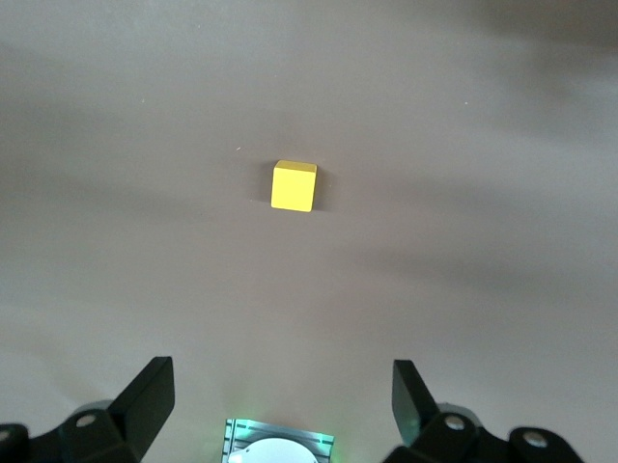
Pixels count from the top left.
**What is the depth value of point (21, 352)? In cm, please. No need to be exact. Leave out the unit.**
64

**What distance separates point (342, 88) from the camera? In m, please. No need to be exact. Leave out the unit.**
0.44

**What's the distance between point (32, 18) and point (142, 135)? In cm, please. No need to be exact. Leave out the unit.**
17

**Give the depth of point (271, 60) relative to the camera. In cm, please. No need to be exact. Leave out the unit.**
44

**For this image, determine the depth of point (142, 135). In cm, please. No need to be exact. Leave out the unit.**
48

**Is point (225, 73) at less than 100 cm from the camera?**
Yes.

